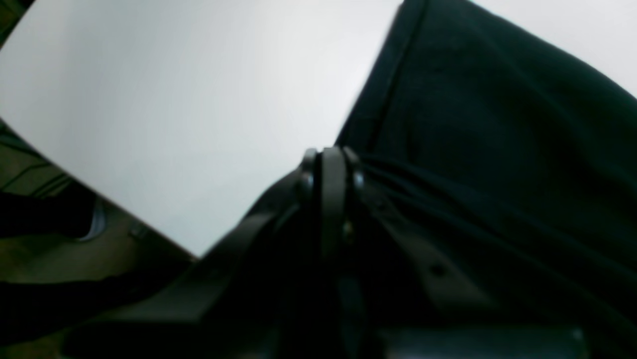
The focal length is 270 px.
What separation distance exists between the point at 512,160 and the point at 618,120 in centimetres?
7.1

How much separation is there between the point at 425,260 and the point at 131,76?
18.0 centimetres

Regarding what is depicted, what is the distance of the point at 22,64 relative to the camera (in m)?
0.153

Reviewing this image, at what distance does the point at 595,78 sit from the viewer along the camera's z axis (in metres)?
0.160

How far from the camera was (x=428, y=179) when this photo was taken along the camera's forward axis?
14.8cm

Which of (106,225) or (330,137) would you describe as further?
(106,225)

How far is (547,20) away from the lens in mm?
165

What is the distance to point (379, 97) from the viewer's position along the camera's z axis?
0.516ft

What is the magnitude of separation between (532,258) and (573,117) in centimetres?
8.9

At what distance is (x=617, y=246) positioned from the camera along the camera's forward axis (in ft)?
0.465

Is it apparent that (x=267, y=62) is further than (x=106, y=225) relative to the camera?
No

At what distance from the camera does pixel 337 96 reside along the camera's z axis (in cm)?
15.4

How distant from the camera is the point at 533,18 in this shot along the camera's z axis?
0.165 meters

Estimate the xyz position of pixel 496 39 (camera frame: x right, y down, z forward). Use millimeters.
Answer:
(108, -89, 167)

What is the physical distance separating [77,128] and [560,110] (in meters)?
0.278

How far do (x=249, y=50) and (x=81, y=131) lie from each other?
104mm

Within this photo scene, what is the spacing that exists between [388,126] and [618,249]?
0.139 m

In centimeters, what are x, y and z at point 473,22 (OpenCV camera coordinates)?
(9.4, -10.1, 16.9)

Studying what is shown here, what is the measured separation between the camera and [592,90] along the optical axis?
0.159 metres

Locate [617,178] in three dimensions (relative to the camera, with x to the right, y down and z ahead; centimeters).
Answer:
(16.1, -0.2, 14.5)

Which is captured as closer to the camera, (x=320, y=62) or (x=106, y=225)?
(x=320, y=62)
